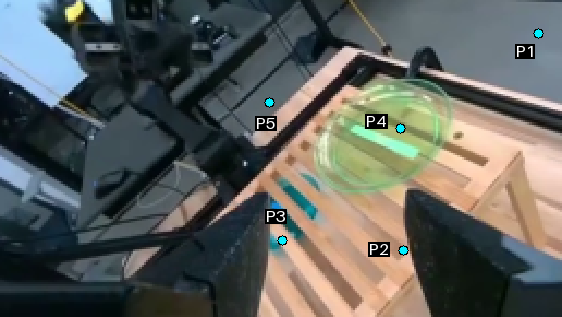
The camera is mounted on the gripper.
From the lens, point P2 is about 30 cm away.
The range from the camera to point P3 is 39 cm.
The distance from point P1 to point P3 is 201 cm.
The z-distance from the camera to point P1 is 172 cm.
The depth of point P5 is 288 cm.
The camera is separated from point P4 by 38 cm.
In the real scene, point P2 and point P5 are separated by 265 cm, point to point.
